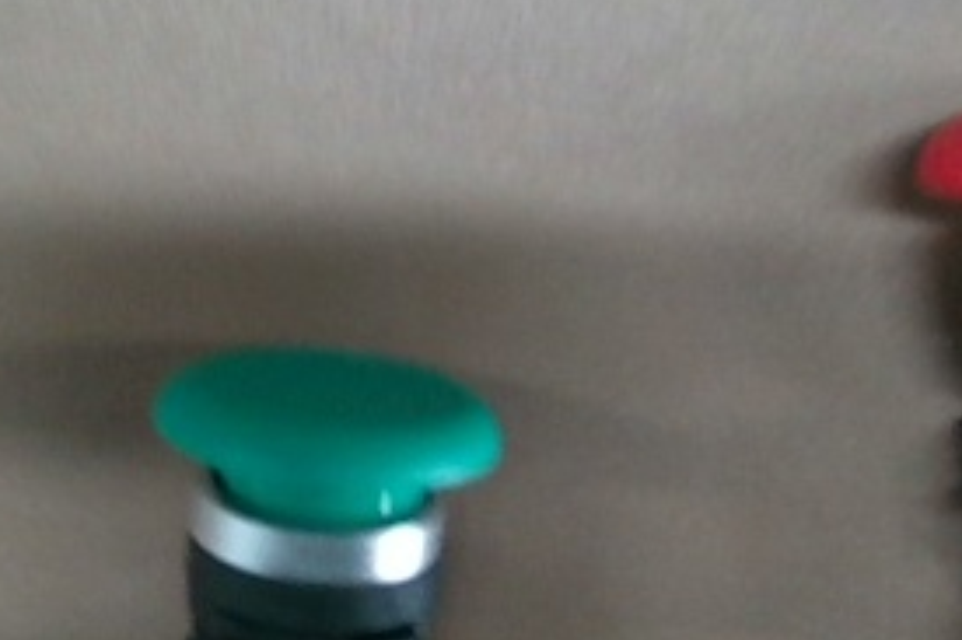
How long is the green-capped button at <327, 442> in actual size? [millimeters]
39 mm

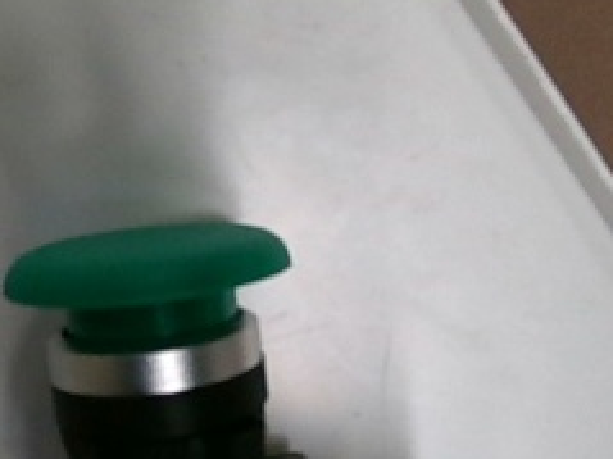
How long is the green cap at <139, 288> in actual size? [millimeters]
34 mm

